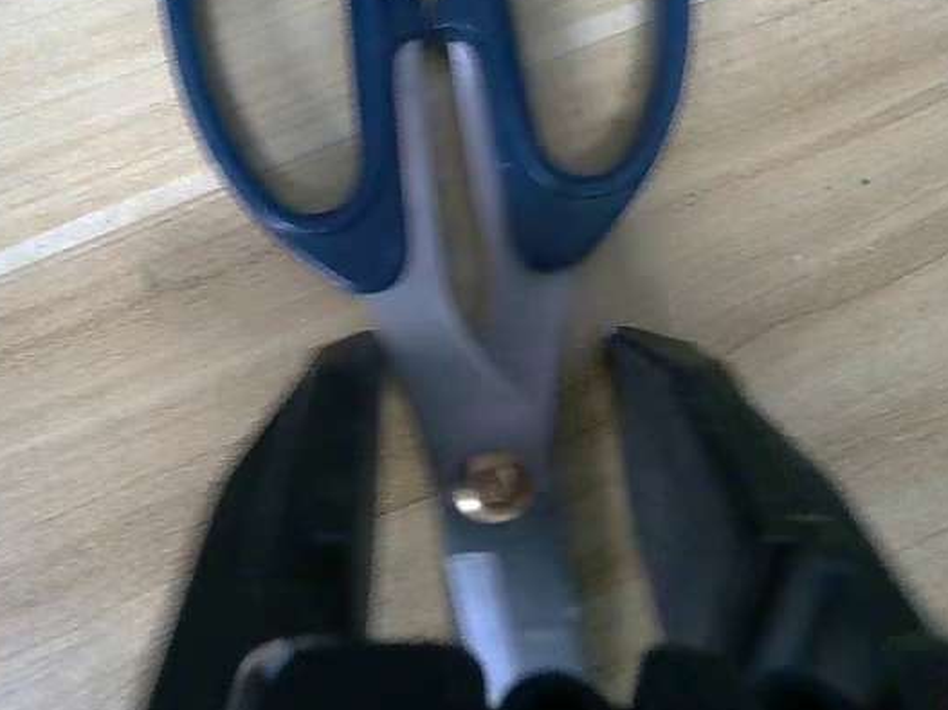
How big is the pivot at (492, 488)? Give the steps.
True span ≈ 1.1 cm
Edges: (453, 488), (530, 488)
Span in pixels = 530 − 453 = 77 px
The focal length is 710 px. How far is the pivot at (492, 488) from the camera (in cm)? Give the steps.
Distance from the camera = focal length × true span ÷ span in pixels = 710 × 1.1 ÷ 77 = 10.1 cm
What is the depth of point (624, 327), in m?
0.11
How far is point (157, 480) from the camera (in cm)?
10.8
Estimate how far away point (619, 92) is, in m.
0.11
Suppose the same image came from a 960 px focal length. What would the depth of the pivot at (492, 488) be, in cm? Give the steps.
Distance from the camera = focal length × true span ÷ span in pixels = 960 × 1.1 ÷ 77 = 13.7 cm
